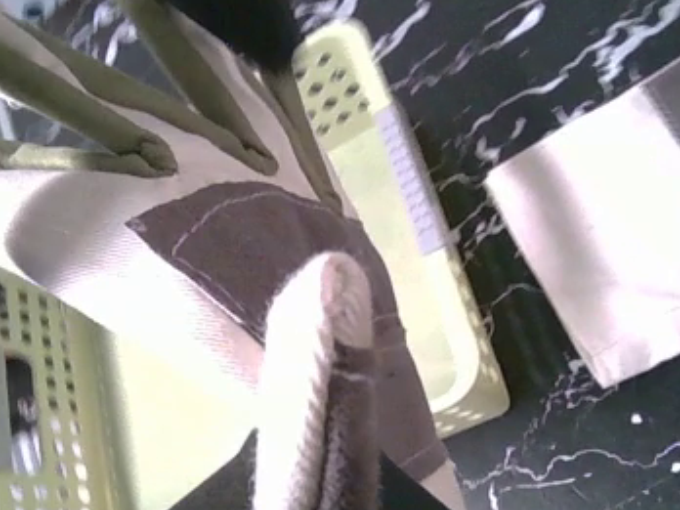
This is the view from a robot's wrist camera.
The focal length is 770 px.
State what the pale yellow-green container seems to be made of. It seems to be made of plastic.
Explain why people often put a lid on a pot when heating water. A lid traps heat and steam, so the water boils sooner.
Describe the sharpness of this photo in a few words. Somewhat soft and grainy
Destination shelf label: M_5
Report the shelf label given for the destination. M_5
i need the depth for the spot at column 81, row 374 50.4 cm
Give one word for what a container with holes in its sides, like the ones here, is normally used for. Storage
